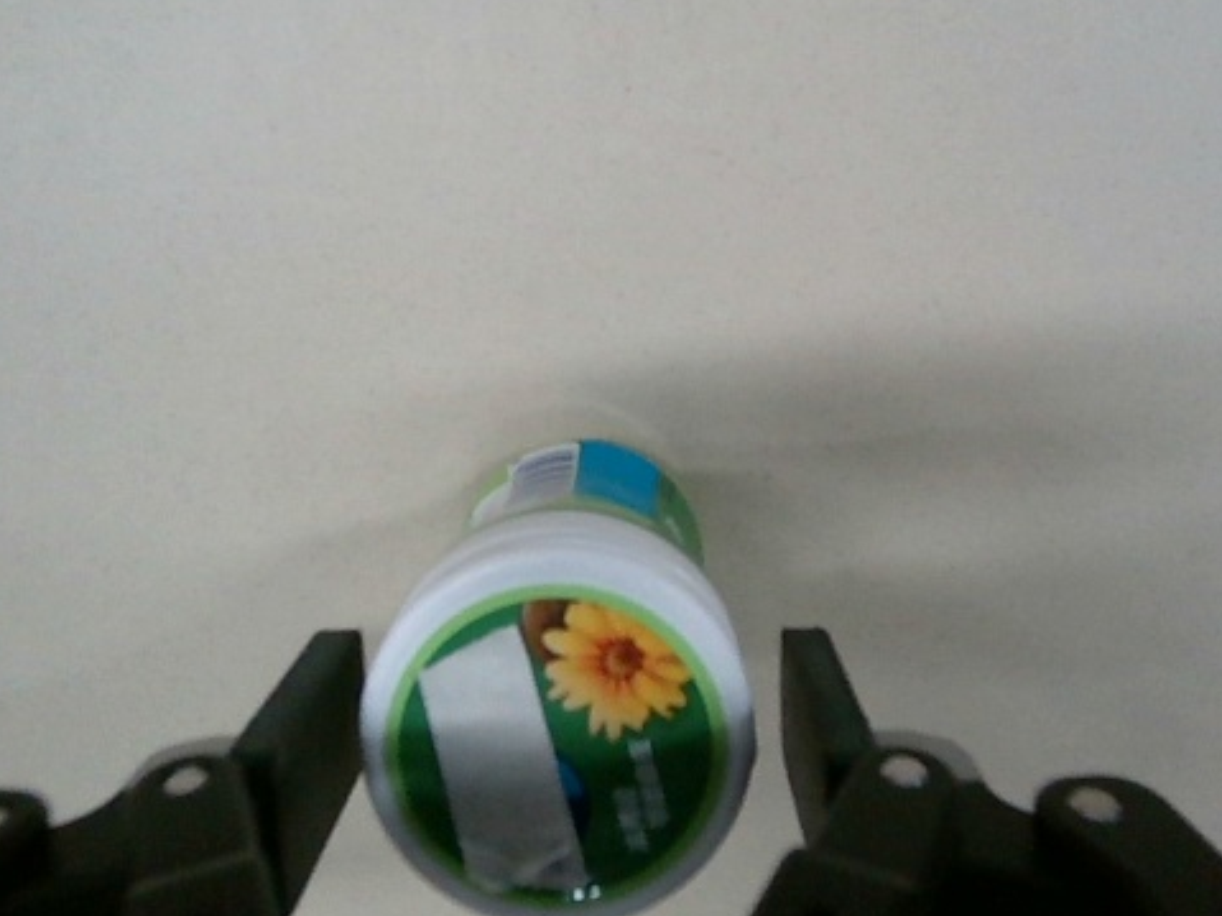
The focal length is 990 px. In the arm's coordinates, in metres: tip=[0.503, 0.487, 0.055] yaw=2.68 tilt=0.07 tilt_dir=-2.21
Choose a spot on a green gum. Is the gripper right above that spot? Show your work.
Green gum: at (567, 728)
Going straight down, the gripper lands at: (575, 658)
Offset right in the image: about 0.000 m
Offset up in the image: about -0.001 m
Image right, in the arm's axes = (cos(yaw), sin(yaw)) = (cos(2.68), sin(2.68)) = (-0.895, 0.445)
Image up, in the arm's axes = (-sin(yaw), cos(yaw)) = (-0.445, -0.895)
Move = offset right * image right + offset up * image up = 0.000 * (-0.895, 0.445) + (-0.001) * (-0.445, -0.895) = (0.000, 0.001) m
Target = tip + move = (0.503, 0.487) + (0.000, 0.001) = (0.503, 0.488) m
Length of the move = sqrt(0.000^2 + 0.001^2) = 0.001 m
Lined up (within 0.02 m)? 0.001 < 0.02, so yes
